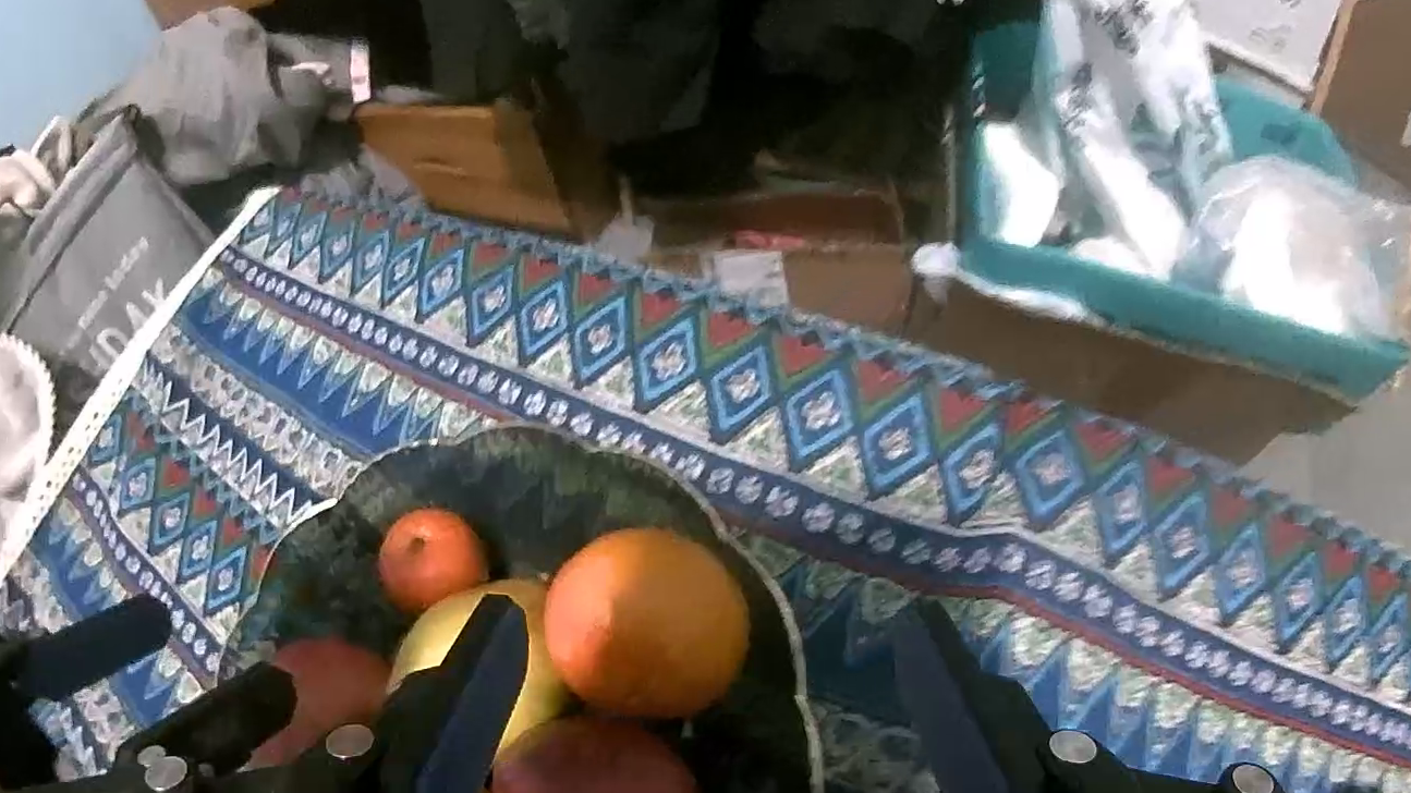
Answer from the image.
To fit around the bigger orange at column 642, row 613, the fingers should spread six centimetres.
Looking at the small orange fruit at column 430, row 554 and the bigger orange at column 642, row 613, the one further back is the small orange fruit.
